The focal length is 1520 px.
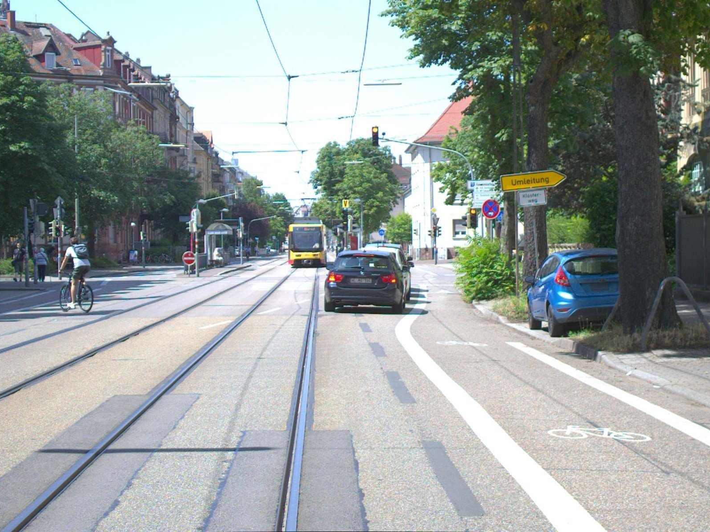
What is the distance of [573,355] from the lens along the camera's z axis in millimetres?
21591

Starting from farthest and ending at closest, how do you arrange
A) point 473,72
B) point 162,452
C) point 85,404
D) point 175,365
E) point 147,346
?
1. point 473,72
2. point 147,346
3. point 175,365
4. point 85,404
5. point 162,452

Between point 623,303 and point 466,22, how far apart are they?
55.3 feet

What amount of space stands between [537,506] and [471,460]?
185 centimetres

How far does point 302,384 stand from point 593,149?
31.8 m

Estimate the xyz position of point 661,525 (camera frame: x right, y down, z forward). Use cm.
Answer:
(166, 140, 827)

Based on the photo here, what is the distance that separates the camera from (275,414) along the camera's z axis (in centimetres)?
1353

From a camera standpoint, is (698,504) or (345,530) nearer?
(345,530)

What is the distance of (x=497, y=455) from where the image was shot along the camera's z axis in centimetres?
1086

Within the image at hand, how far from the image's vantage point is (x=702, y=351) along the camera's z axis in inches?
799

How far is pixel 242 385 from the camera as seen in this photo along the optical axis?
53.9 feet

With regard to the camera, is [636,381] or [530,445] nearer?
[530,445]

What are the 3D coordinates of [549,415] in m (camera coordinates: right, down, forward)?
(1.75, 1.34, 13.73)

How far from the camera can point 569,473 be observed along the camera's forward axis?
10.2m

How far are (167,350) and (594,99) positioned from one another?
24.2m

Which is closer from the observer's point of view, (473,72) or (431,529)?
(431,529)

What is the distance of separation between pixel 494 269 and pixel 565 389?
86.9ft

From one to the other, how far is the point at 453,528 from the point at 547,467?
7.63 ft

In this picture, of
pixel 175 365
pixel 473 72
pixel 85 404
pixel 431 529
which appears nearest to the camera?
pixel 431 529

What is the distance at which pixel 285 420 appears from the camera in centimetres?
1299

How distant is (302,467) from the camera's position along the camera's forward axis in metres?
10.4

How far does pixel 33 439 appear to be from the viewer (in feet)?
38.9

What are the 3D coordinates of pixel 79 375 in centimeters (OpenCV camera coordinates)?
(-324, 128, 1784)
